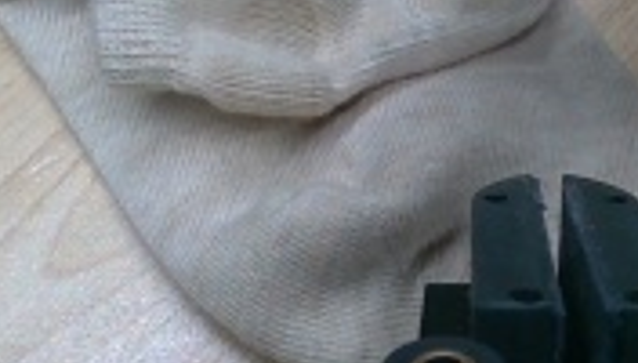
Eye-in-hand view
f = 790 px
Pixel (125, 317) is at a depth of 115 mm.
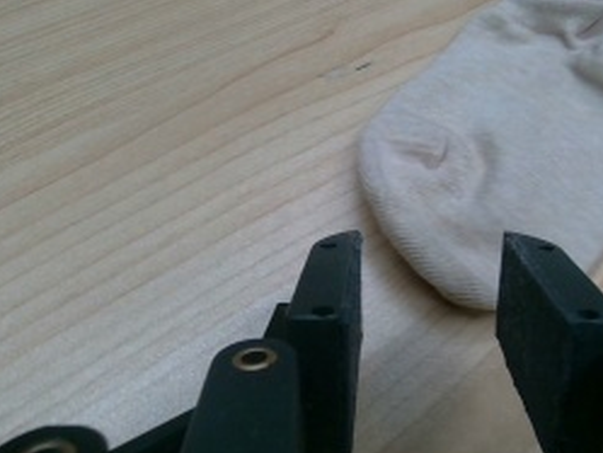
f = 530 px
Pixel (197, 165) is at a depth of 155 mm.
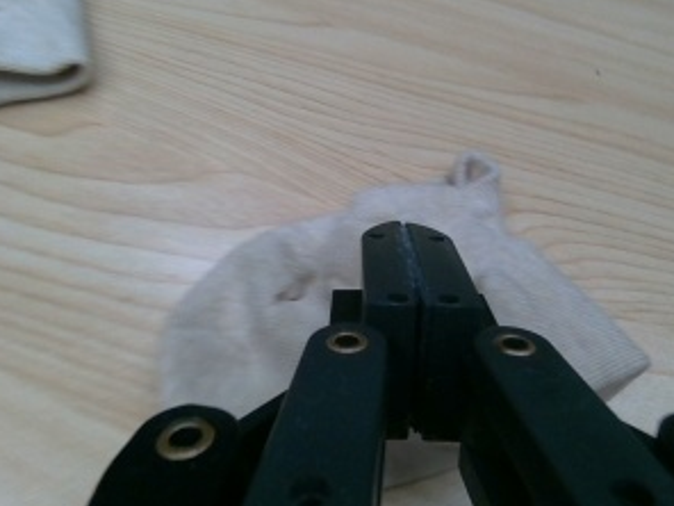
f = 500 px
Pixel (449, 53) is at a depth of 211 mm.
